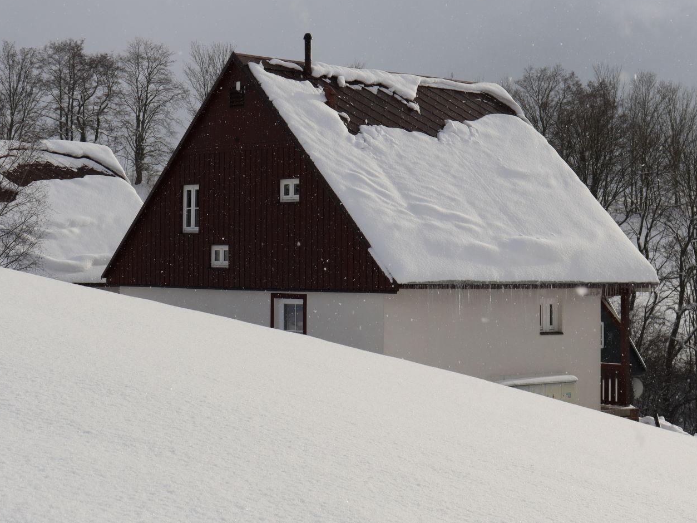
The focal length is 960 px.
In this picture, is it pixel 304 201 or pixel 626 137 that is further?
pixel 626 137

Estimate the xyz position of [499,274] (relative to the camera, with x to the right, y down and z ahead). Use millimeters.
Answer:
(2817, 235, 18422)

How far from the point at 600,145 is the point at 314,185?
2640 cm

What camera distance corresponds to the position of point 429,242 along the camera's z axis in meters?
18.1

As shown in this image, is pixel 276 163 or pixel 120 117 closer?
pixel 276 163

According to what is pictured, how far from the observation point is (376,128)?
20789 millimetres

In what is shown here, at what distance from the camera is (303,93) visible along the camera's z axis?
20722mm

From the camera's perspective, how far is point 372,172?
19.3 metres

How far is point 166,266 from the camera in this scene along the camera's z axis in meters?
21.9

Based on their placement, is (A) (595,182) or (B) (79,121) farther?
(B) (79,121)

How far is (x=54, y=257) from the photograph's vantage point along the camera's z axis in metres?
29.9

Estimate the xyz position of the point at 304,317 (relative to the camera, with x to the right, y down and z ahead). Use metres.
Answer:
(-0.86, 1.09, 18.78)

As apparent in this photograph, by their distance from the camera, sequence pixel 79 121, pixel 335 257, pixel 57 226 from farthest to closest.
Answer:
pixel 79 121
pixel 57 226
pixel 335 257

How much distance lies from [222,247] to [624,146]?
27072 millimetres

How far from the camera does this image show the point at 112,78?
61584mm

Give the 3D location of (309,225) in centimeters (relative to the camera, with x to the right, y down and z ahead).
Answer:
(-78, -71, 1891)

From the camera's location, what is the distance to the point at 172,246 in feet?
71.7

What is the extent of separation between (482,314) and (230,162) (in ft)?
20.8

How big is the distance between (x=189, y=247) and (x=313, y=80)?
467 centimetres

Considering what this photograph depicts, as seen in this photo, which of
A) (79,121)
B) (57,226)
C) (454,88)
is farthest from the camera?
(79,121)

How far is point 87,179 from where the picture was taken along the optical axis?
34247 millimetres

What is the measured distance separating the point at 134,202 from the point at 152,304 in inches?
1011

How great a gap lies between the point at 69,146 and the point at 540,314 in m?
21.7
